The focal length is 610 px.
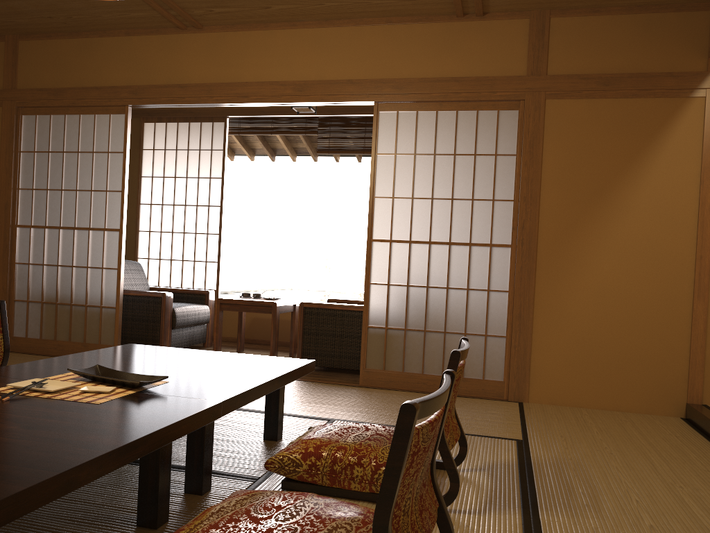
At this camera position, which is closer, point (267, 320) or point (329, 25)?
point (329, 25)

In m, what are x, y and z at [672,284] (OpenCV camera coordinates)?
(1.93, 0.03, 3.74)

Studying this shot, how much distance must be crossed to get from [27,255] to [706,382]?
795cm

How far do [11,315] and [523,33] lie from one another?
14.3 ft

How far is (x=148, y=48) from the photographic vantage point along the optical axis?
4.57m

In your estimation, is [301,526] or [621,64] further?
[621,64]

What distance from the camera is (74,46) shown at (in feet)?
15.5

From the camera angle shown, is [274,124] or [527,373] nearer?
[527,373]

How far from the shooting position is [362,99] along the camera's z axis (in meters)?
4.18

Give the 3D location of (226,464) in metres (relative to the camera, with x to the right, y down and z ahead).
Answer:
(-0.51, 0.73, 2.43)

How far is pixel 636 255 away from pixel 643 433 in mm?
1108

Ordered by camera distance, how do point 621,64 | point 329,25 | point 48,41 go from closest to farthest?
point 621,64 < point 329,25 < point 48,41

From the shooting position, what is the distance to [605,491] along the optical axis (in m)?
2.35

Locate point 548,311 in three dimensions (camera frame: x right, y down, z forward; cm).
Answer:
(123, 21, 391)

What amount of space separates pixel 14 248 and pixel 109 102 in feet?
4.60

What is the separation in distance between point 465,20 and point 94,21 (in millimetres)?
2668

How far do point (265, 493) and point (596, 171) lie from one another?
119 inches

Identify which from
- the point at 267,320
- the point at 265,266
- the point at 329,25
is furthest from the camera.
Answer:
the point at 265,266

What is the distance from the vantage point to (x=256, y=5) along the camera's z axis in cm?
405

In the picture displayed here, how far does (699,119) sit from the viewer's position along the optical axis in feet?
12.1

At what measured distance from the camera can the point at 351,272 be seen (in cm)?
1223

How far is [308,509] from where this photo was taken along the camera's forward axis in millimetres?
1613

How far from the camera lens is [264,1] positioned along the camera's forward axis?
399 centimetres
